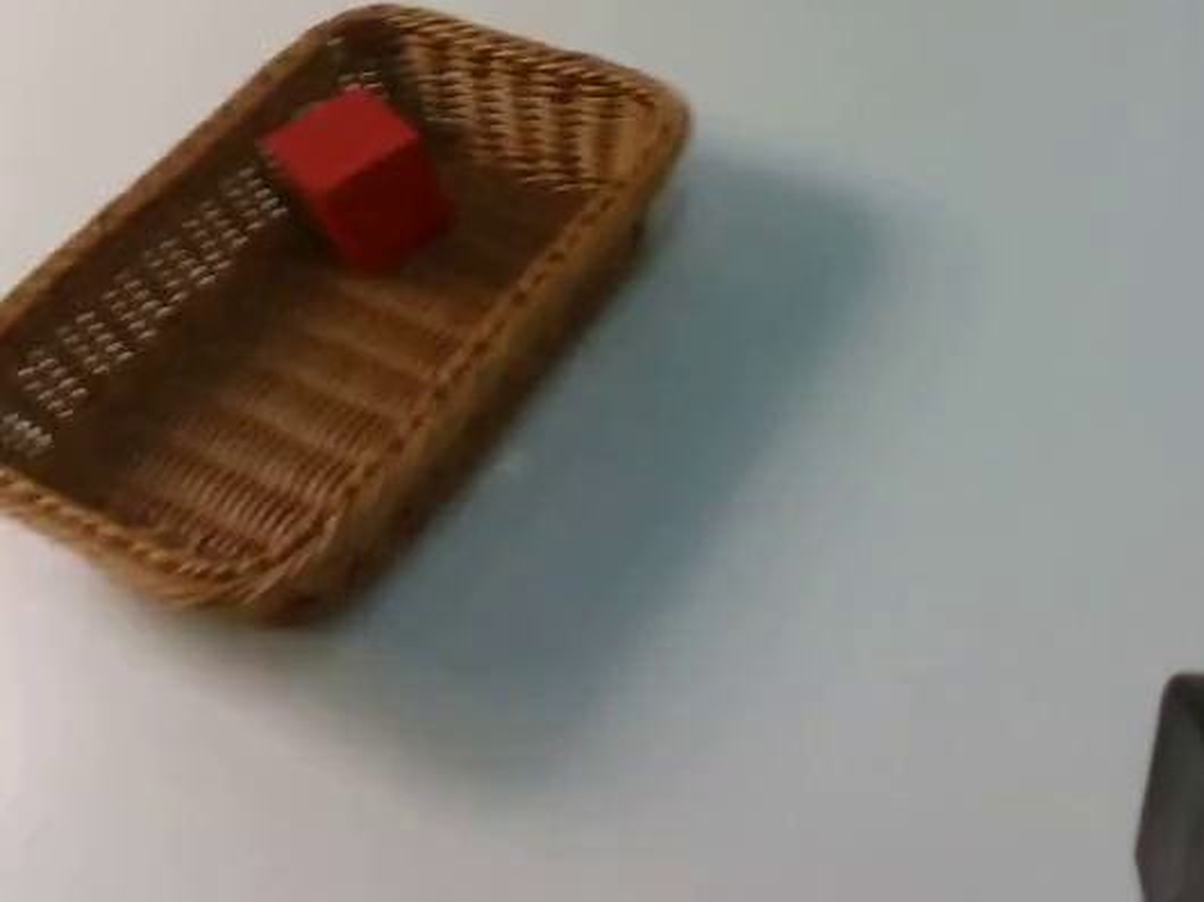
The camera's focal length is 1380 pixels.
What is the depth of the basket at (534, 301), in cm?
57.2
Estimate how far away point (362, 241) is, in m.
0.606
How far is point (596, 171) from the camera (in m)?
0.629
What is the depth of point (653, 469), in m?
0.539
